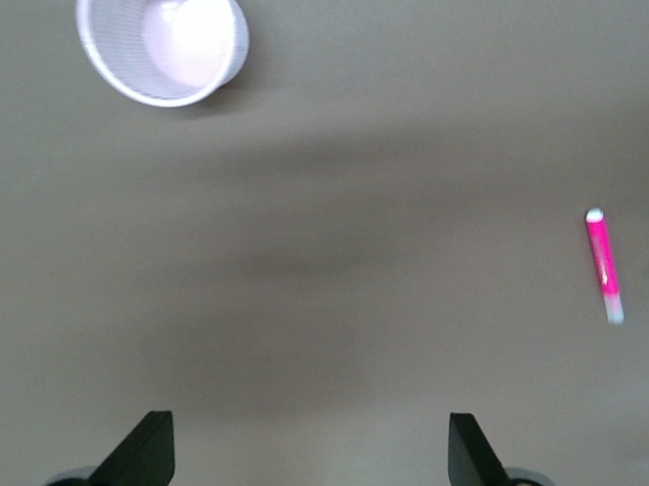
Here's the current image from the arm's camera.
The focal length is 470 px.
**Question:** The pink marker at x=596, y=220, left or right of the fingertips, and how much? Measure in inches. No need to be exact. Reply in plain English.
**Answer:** To line the gripper up with the pink marker, it needs to move 10 inches right.

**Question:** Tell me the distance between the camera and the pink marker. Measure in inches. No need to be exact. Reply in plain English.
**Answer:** Along the camera's viewing axis, the pink marker is 17 inches out.

